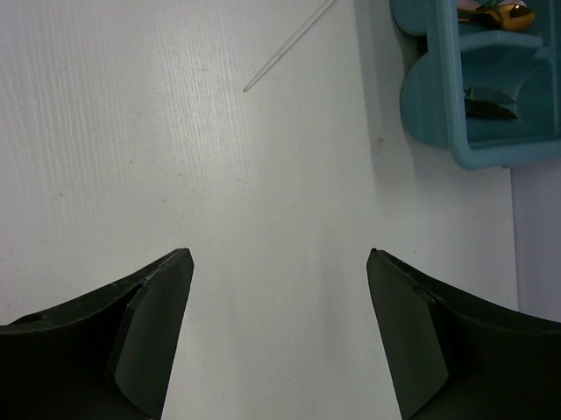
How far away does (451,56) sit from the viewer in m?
0.309

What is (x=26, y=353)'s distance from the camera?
0.054m

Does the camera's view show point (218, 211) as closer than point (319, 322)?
Yes

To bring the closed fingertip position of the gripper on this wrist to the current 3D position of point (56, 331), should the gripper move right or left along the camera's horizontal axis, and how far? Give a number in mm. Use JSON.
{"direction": "left", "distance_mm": 40}

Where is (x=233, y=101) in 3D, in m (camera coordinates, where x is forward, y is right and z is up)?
(0.311, -0.039, 0.096)

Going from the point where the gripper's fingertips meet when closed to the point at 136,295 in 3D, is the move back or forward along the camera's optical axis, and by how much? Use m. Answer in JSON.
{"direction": "back", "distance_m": 0.055}

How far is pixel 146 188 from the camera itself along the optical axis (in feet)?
0.912

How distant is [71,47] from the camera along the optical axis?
25.2cm

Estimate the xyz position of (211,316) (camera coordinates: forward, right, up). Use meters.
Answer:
(0.304, -0.058, -0.095)

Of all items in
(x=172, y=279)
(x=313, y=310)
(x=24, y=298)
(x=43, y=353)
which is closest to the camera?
(x=43, y=353)

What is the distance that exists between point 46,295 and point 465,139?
1.213 feet

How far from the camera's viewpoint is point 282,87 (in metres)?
0.334

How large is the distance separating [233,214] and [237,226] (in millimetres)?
11

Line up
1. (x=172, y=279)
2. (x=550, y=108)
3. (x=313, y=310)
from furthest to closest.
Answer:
(x=550, y=108) > (x=313, y=310) > (x=172, y=279)

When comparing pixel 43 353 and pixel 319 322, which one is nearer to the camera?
pixel 43 353

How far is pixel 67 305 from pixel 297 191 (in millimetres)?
270

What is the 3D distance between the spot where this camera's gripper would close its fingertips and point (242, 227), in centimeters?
17.0

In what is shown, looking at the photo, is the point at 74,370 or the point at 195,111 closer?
the point at 74,370

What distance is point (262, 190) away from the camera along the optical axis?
0.325 metres

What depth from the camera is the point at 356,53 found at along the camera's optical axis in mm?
375

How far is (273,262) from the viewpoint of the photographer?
13.04 inches

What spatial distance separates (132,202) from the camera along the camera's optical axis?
0.273 metres

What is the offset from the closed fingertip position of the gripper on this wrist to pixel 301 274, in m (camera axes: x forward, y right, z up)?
(0.197, 0.025, -0.045)

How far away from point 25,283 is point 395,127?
1.262 ft

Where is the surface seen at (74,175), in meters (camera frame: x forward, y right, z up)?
(0.254, -0.150, 0.025)

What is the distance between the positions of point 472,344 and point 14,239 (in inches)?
11.04

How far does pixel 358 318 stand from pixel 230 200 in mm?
197
